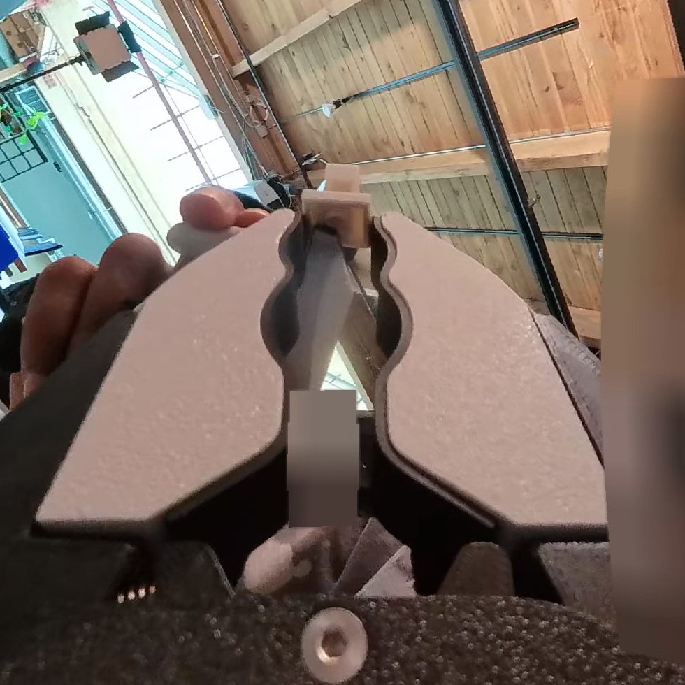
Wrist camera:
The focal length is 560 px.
- Is the spot at pixel (10, 500) or is the spot at pixel (491, 284) the farther one from the camera? Return JSON.
- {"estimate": "spot at pixel (491, 284)"}
- depth from camera for the spot at pixel (679, 0)
In millimetres, please. Return JSON.
- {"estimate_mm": 1558}
- quick check: the spot at pixel (333, 257) or the spot at pixel (635, 51) closer to cam? Return JSON.
- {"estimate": "spot at pixel (333, 257)"}
- Where along the depth axis is the spot at pixel (540, 459), counting from the camera? In millimetres, please. Return JSON.
- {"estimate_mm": 73}
- the depth at the spot at pixel (435, 277)? In millimetres, please. Return JSON.
- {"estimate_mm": 102}
- Estimate the real-world distance between the spot at pixel (540, 459) and the spot at pixel (333, 257). In millimetres, please. Return JSON.
- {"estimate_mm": 77}
